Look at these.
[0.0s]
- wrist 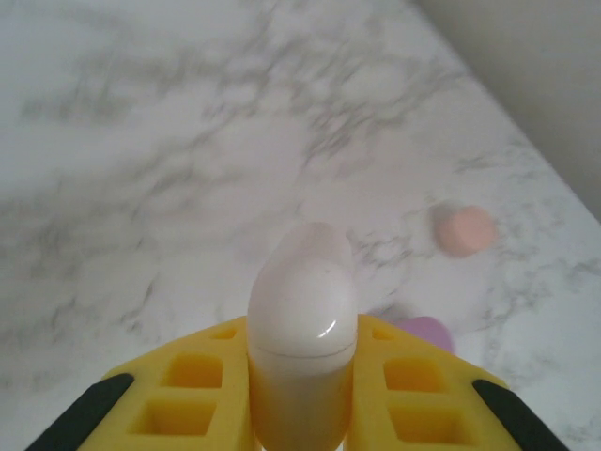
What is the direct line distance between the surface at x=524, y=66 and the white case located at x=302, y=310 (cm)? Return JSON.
{"estimate_cm": 64.4}
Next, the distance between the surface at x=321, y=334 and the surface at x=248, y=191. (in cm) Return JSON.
{"estimate_cm": 22.0}
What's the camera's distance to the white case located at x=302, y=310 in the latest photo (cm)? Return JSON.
{"estimate_cm": 6.4}
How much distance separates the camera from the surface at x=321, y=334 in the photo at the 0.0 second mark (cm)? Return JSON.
{"estimate_cm": 6.3}
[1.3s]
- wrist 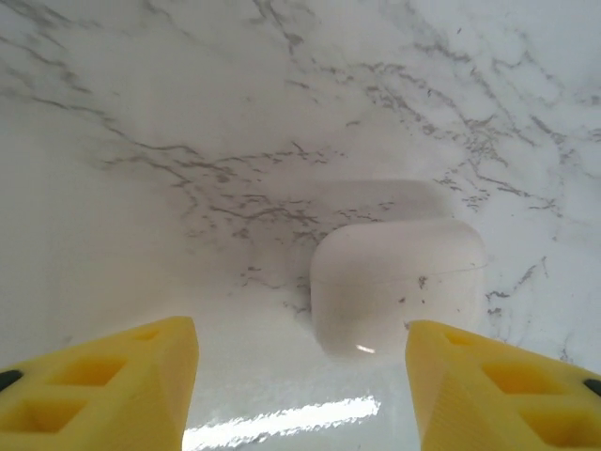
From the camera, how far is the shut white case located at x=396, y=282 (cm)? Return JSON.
{"estimate_cm": 10.5}
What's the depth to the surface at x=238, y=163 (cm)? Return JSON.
{"estimate_cm": 10.6}
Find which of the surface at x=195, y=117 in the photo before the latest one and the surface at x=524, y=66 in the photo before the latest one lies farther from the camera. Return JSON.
{"estimate": "surface at x=524, y=66 in the photo before the latest one"}
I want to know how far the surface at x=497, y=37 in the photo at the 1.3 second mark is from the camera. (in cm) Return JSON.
{"estimate_cm": 13.2}
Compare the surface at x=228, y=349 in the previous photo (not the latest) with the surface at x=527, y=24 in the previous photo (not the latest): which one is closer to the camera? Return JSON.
{"estimate": "surface at x=228, y=349 in the previous photo (not the latest)"}
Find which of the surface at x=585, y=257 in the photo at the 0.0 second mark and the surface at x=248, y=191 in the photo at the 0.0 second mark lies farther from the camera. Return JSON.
{"estimate": "surface at x=585, y=257 in the photo at the 0.0 second mark"}
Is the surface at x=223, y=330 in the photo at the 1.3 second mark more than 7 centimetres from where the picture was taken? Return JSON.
{"estimate": true}
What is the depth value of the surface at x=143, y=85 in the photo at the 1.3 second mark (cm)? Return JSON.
{"estimate_cm": 9.6}
